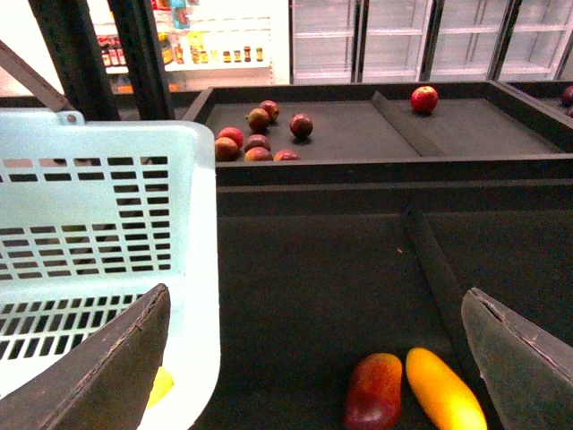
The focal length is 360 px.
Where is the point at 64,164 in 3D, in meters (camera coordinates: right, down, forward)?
(-0.217, -0.053, 0.344)

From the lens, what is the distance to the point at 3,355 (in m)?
0.38

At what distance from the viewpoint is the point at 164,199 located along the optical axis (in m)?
0.38

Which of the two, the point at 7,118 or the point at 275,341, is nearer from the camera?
the point at 7,118

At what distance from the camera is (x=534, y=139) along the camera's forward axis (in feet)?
3.66

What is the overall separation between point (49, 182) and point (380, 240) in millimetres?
595

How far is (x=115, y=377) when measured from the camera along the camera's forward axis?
0.07m

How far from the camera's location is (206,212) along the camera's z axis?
0.27m

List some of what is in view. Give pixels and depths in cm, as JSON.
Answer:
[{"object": "basket", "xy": [106, 224], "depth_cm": 39.0}, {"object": "yellow mango", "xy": [444, 391], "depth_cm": 43.3}]

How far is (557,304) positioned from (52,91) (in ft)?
2.49

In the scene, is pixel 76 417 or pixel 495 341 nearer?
pixel 76 417

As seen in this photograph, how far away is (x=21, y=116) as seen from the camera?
31.1cm

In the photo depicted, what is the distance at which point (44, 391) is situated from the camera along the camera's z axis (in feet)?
0.21

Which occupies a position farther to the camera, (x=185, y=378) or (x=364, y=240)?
(x=364, y=240)

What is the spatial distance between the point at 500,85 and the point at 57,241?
1580 millimetres

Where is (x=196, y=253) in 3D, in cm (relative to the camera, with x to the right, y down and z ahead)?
(-6.1, 2.3, 23.9)

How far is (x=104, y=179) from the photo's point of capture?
0.35 meters

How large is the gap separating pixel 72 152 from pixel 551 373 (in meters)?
0.38
